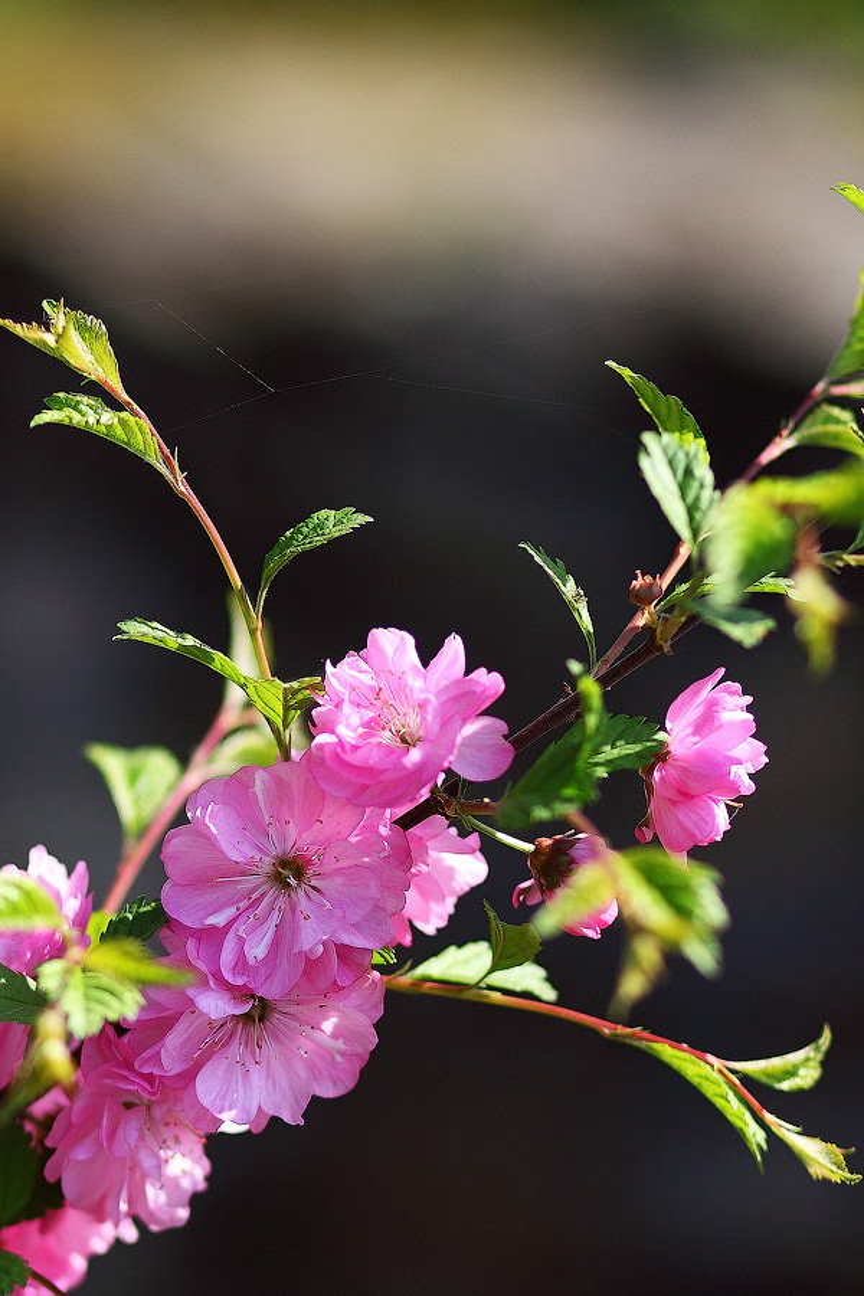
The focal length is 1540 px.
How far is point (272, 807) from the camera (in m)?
0.214
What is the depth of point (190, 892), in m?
0.215
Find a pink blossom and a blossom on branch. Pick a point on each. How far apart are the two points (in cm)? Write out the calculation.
Pink blossom: pixel (255, 1043), depth ≈ 22.0 cm
Blossom on branch: pixel (282, 877), depth ≈ 21.9 cm
Difference across the image ≈ 2.4 cm
Depth difference = 22.0 - 21.9 = 0.1 cm
Straight-line distance = √(difference across the image² + depth difference²) = √(2.4² + 0.1²) = 2.4 cm
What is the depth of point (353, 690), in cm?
21.3
